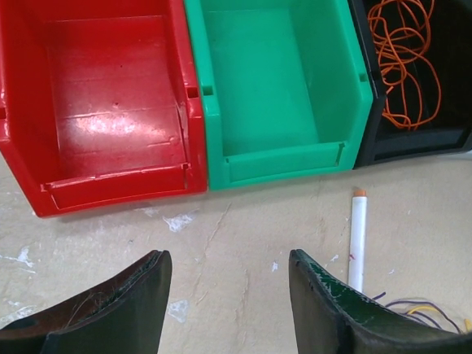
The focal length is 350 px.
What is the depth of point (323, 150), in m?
0.27
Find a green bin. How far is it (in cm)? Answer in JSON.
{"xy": [281, 69], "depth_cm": 32.4}
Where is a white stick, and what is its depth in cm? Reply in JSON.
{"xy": [357, 235], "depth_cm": 30.6}
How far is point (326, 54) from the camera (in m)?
0.28
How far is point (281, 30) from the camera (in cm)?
33.0
